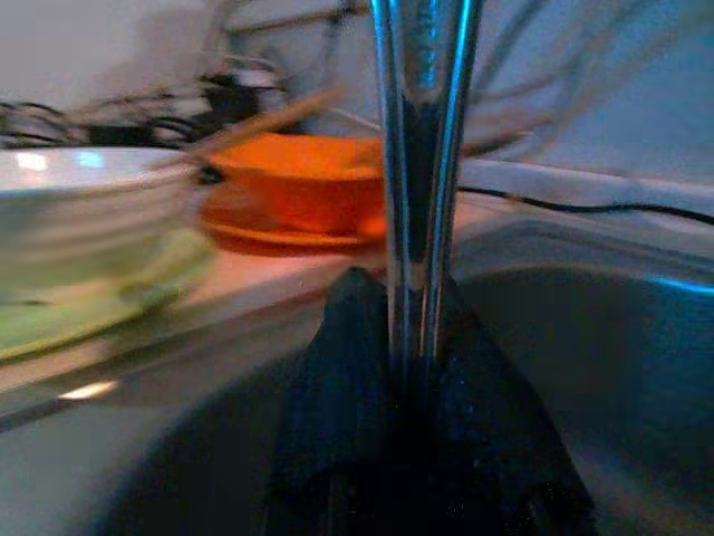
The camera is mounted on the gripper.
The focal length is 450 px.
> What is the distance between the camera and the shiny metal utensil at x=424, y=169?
6.1 cm
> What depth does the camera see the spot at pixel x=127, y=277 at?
23.5 cm
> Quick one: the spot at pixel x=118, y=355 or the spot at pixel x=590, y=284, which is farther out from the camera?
The spot at pixel x=590, y=284
